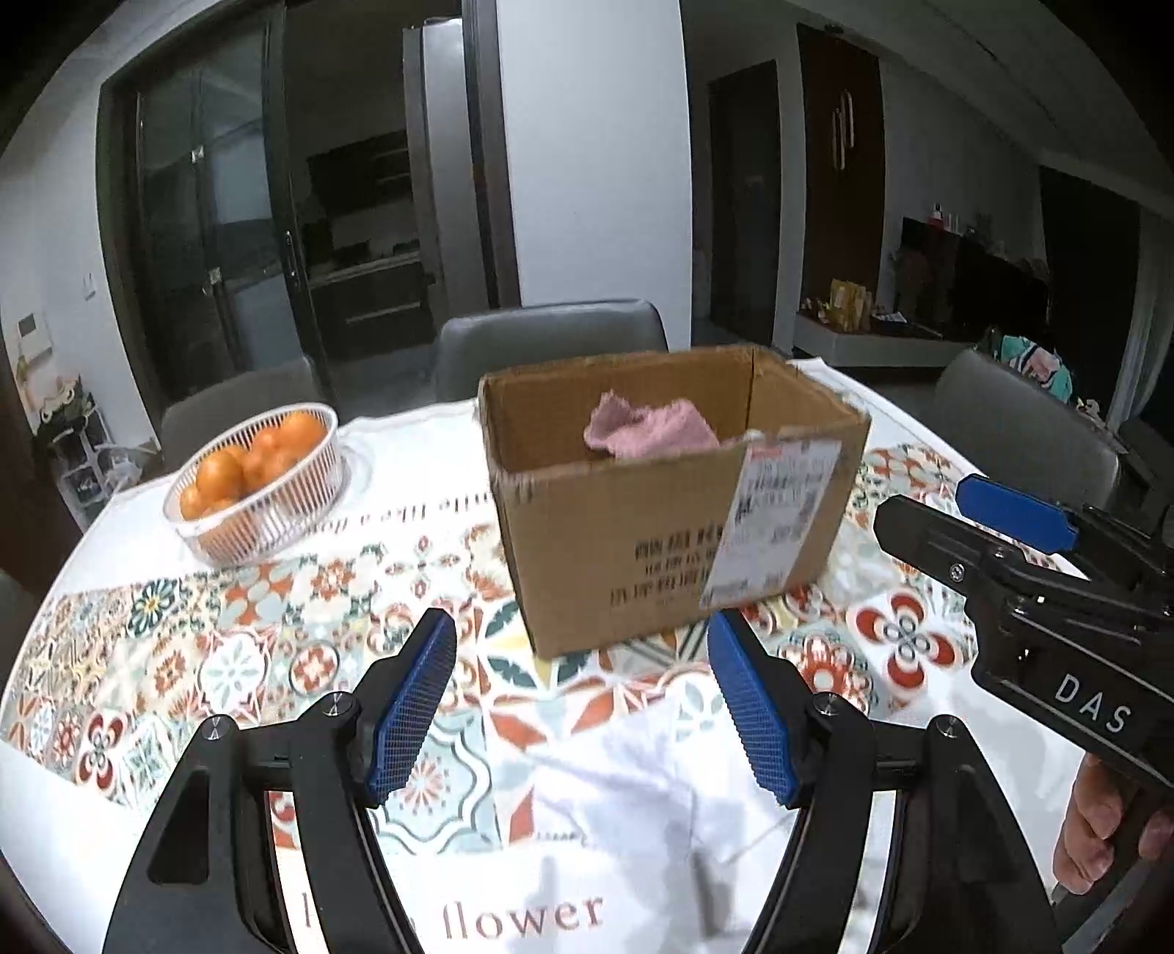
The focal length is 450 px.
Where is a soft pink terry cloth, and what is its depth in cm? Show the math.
Location: (646, 430)
Opposite edges: (589, 421), (716, 436)
Span in pixels = sqrt((716 - 589)^2 + (436 - 421)^2) = 128 px
True span ≈ 10.0 cm
Distance = focal length * true span / span in pixels = 450 * 10.0 / 128 = 35.2 cm
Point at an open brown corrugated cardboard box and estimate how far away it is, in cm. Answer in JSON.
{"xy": [660, 543], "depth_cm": 24.7}
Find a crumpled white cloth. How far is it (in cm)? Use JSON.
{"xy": [646, 800], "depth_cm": 20.7}
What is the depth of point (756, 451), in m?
0.225
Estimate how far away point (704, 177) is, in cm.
277.8
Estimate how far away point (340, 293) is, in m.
2.699
